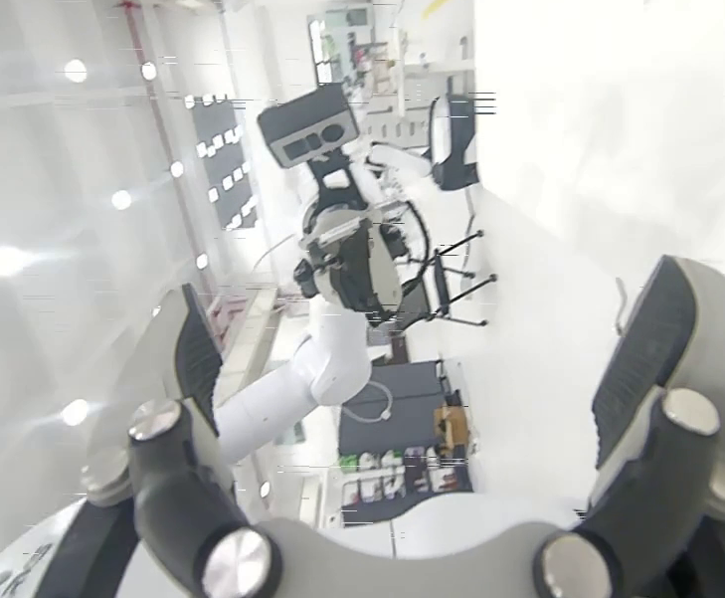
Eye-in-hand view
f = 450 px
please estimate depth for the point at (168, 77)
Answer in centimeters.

about 745.5 centimeters

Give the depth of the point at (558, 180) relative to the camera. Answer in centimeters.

about 43.3 centimeters

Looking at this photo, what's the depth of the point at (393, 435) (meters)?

about 5.451 meters

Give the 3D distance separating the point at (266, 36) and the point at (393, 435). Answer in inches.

about 248.0 inches

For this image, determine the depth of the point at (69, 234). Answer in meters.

about 6.433 meters

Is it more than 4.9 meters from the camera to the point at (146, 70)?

yes

